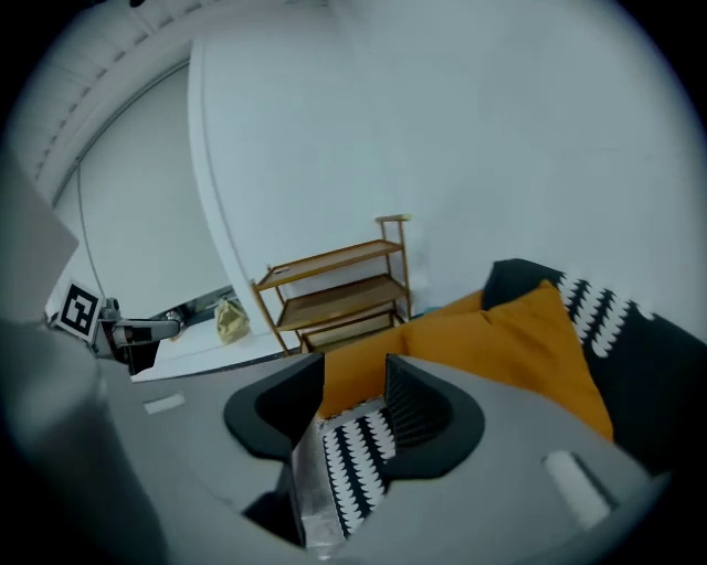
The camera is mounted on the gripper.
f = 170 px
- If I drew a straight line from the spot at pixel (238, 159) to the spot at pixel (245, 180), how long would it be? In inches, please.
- 5.1in
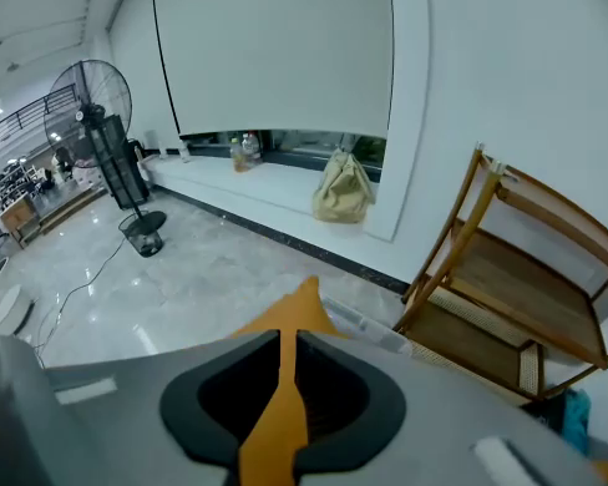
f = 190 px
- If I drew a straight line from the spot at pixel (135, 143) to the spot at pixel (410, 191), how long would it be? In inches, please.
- 119.3in
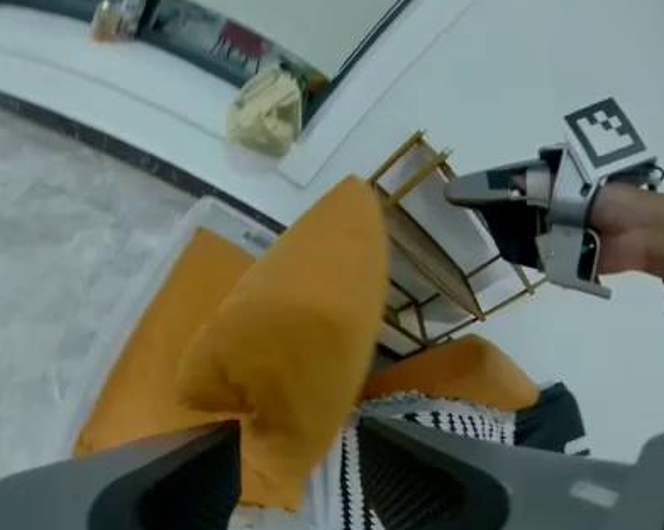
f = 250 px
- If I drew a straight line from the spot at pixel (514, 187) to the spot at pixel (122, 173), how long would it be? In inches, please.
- 46.5in
